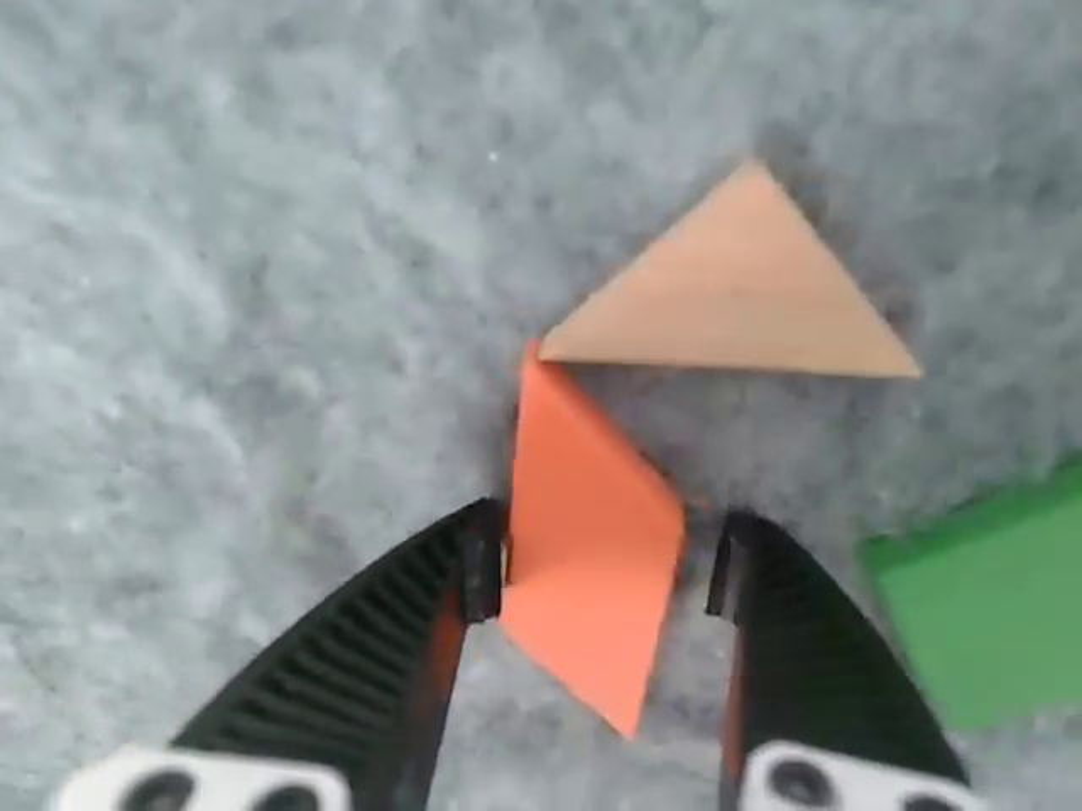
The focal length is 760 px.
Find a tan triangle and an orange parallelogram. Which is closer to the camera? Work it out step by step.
Tan triangle: pixel (727, 308), depth ≈ 9.2 cm
Orange parallelogram: pixel (592, 549), depth ≈ 11.3 cm
Compare the depths: 9.2 < 11.3
Closer: tan triangle
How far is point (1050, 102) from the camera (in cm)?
8.1
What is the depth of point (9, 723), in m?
0.145
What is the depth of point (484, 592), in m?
0.111
